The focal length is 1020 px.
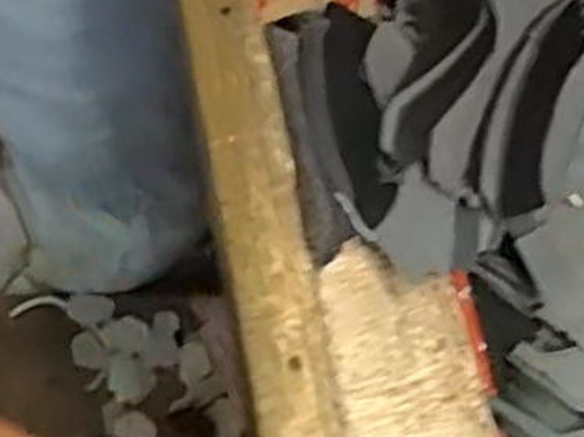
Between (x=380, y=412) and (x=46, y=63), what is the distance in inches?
30.70

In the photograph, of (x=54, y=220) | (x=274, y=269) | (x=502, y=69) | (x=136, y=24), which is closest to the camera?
(x=274, y=269)

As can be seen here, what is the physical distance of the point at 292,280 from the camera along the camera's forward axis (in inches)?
18.11

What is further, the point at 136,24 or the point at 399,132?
the point at 136,24

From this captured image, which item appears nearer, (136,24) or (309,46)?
(309,46)

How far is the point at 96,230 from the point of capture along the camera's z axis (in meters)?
1.378

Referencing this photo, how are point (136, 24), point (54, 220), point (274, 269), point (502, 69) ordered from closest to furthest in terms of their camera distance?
point (274, 269)
point (502, 69)
point (136, 24)
point (54, 220)

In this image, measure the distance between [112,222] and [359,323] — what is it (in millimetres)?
912

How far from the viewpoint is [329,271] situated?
503 millimetres

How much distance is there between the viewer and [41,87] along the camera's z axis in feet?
3.867

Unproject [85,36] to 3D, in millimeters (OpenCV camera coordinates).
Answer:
(-219, -192, 1073)

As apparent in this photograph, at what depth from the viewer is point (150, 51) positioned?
42.49 inches

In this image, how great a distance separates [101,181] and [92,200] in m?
0.046

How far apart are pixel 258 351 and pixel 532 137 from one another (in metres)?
0.176

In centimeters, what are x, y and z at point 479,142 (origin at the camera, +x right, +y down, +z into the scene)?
(8.9, -3.6, 49.2)

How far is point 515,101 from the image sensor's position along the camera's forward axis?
50.5 cm

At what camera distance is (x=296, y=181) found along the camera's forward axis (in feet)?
1.627

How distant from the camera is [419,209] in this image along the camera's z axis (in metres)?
0.485

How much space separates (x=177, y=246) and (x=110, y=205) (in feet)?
0.397

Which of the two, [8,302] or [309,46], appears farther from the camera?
[8,302]

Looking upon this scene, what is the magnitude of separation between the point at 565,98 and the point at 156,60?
64.3 centimetres

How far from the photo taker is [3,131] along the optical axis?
130.1cm

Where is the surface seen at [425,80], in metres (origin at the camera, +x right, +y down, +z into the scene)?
(0.065, -0.068, 0.505)
